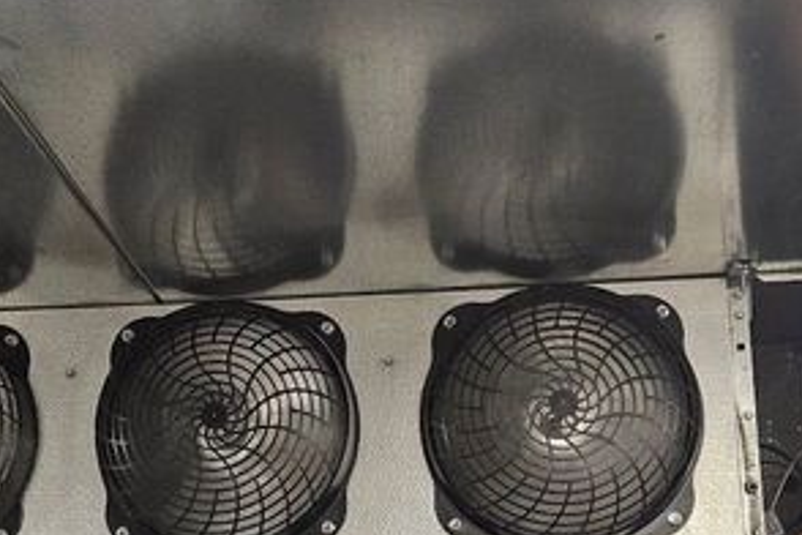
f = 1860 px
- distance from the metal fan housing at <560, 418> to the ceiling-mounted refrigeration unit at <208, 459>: 47 cm
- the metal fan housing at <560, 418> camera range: 240 cm
